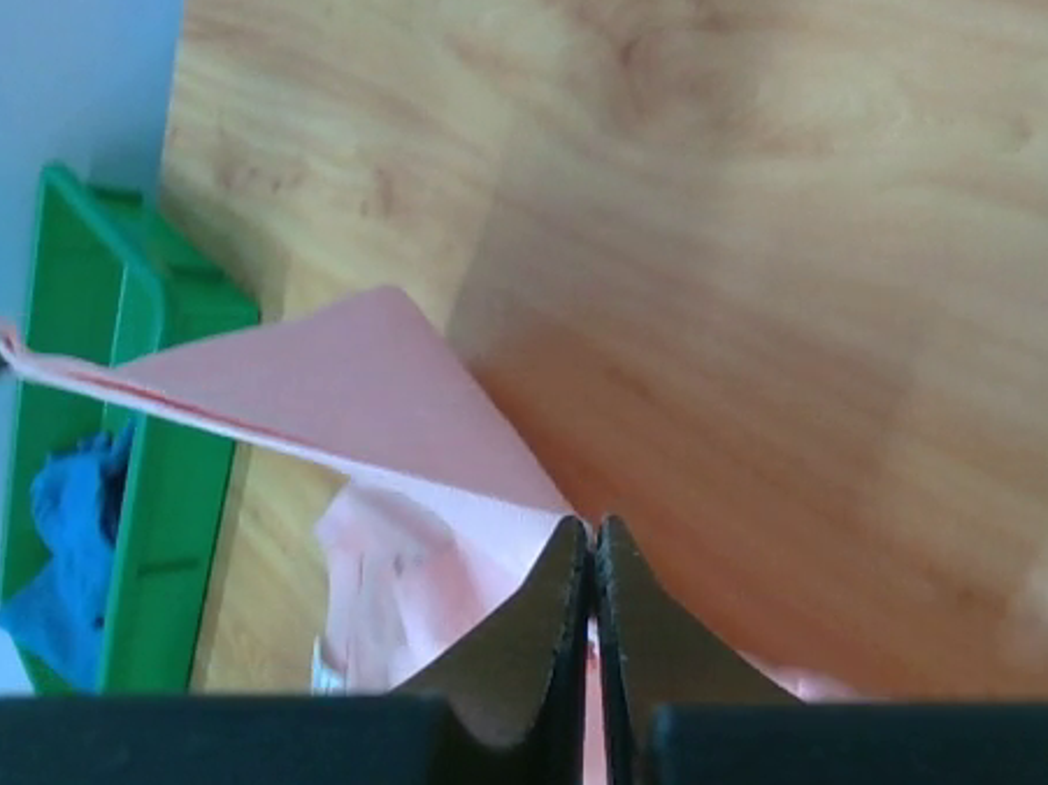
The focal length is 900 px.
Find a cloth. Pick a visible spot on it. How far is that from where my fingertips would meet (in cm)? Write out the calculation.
Where the fingertips would meet: pixel (594, 546), depth ≈ 14.9 cm
Cloth: pixel (56, 614), depth ≈ 67.4 cm
Forward = object depth − fingertip depth = 67.4 − 14.9 = 52.5 cm
Right of the fingertips ≈ -41.1 cm
Down from the fingertips ≈ 12.4 cm
Distance = √(forward² + right² + down²) = √(52.5² + (-41.1)² + 12.4²) = 67.8 cm
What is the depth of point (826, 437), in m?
0.268
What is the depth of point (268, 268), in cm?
51.7
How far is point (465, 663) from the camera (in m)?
0.089
